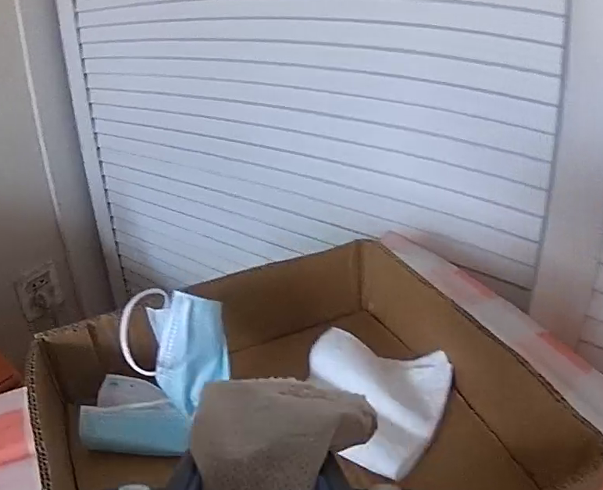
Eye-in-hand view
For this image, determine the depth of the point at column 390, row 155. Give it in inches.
22.2
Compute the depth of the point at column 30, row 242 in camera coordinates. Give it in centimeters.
93.2
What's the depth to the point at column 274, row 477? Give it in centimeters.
12.5
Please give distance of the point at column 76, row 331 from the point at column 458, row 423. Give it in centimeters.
24.8
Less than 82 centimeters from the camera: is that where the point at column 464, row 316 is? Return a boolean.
true
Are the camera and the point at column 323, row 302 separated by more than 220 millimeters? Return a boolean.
true
